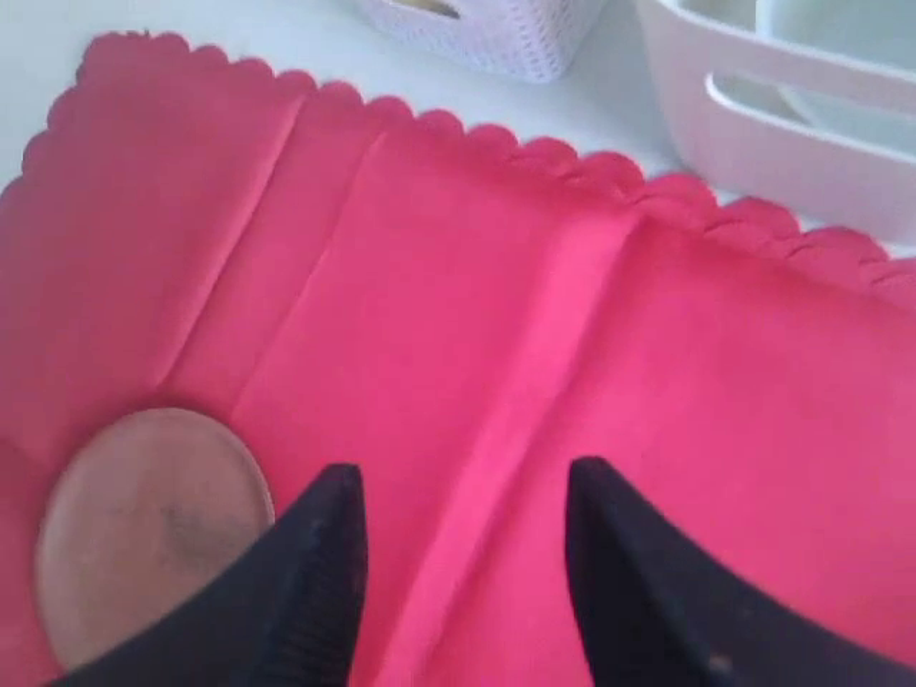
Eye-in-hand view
How far the fingers are from the plate at pixel (142, 523)?
A) 163 mm
B) 320 mm
Answer: B
